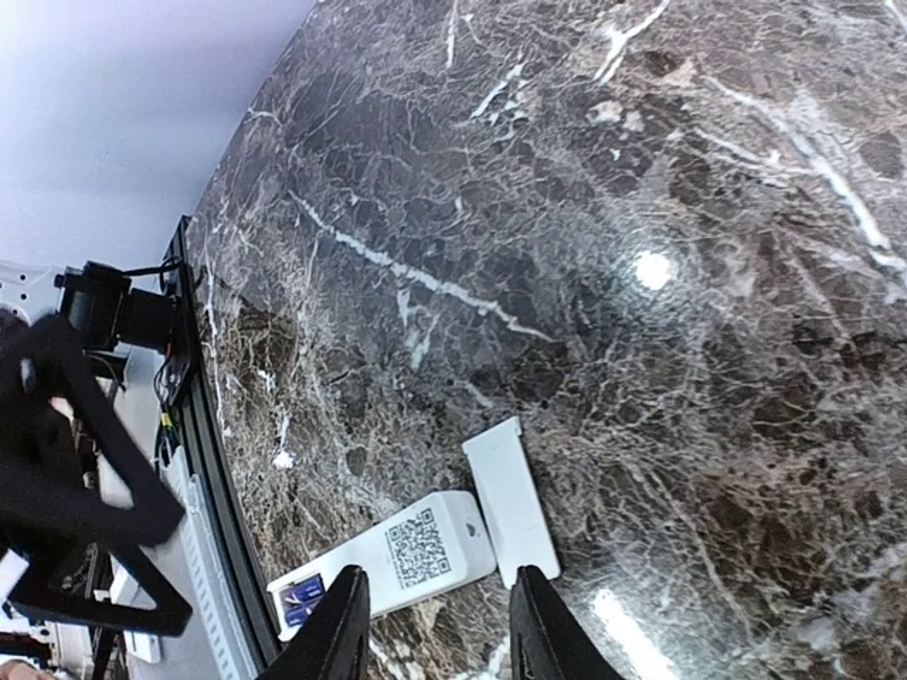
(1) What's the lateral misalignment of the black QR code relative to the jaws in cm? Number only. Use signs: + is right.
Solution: -1.0
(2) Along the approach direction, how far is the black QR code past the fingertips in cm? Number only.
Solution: 6.3
